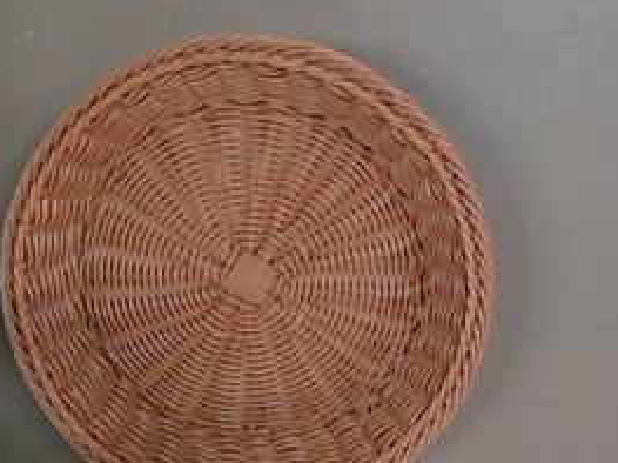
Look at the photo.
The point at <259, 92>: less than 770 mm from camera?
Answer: Yes.
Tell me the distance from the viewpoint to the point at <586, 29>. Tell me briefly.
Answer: In camera coordinates, the point at <586, 29> has a depth of 574 mm.
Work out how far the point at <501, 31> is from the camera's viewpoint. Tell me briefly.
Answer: Seen from the camera, the point at <501, 31> lies at a depth of 574 mm.
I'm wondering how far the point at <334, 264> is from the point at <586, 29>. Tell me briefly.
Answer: The Euclidean distance from the point at <586, 29> to the point at <334, 264> measures 211 mm.
